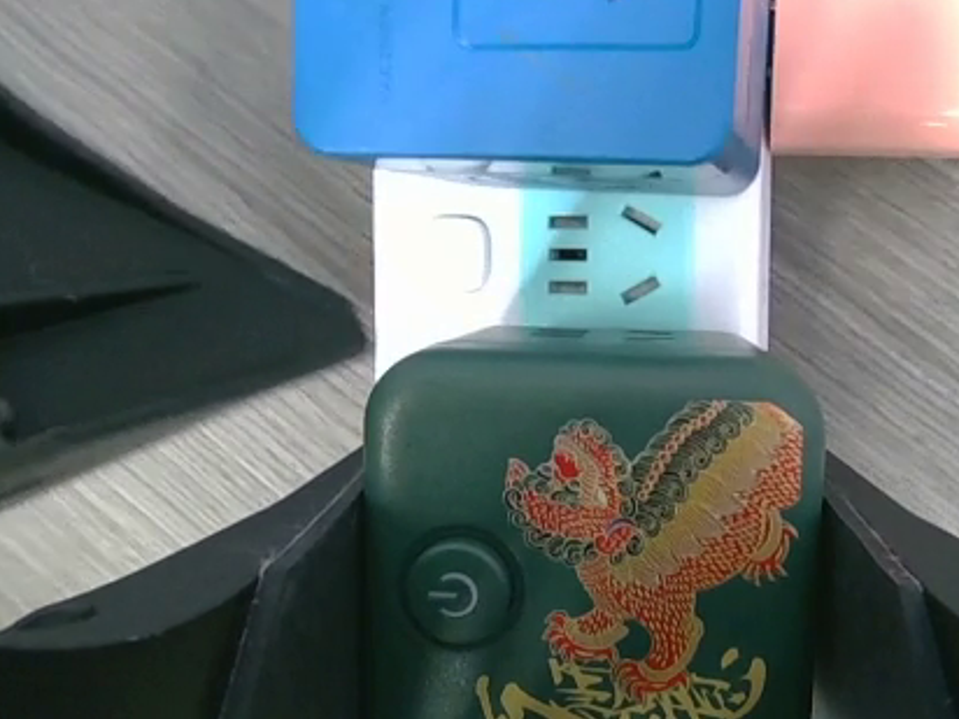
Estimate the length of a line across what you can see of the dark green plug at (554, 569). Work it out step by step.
Physical span ≈ 5.4 cm
Edge pixels: (369, 564), (815, 577)
Span in the image = √((815 - 369)² + (577 - 564)²) = 446 px
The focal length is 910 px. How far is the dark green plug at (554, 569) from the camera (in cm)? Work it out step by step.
Distance = focal length · physical span / span in the image = 910 · 5.4 / 446 = 11.0 cm
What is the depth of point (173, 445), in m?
0.238
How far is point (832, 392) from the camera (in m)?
0.195
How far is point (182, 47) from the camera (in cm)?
22.6
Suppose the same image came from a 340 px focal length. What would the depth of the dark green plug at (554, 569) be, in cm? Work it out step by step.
Distance = focal length · physical span / span in the image = 340 · 5.4 / 446 = 4.1 cm
